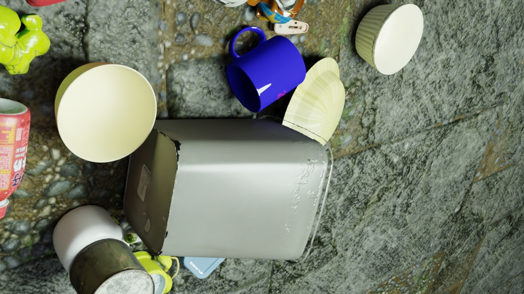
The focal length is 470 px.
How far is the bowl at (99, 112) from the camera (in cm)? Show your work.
Edges: (54, 111), (157, 111)
Actual size ≈ 12.2 cm
Size in pixels = 157 - 54 = 103 px
Depth = focal length * actual size / size in pixels = 470 * 12.2 / 103 = 55.7 cm
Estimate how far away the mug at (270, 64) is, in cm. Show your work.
Edges: (239, 30), (283, 96)
Actual size ≈ 11.3 cm
Size in pixels = sqrt((283 - 239)^2 + (96 - 30)^2) = 79 px
Depth = focal length * actual size / size in pixels = 470 * 11.3 / 79 = 67.2 cm
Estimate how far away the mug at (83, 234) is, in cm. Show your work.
Edges: (57, 255), (120, 226)
Actual size ≈ 9.8 cm
Size in pixels = sqrt((120 - 57)^2 + (255 - 226)^2) = 69 px
Depth = focal length * actual size / size in pixels = 470 * 9.8 / 69 = 66.8 cm
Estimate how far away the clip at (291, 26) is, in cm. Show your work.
Edges: (273, 28), (308, 25)
Actual size ≈ 5.2 cm
Size in pixels = sqrt((308 - 273)^2 + (28 - 25)^2) = 35 px
Depth = focal length * actual size / size in pixels = 470 * 5.2 / 35 = 69.8 cm
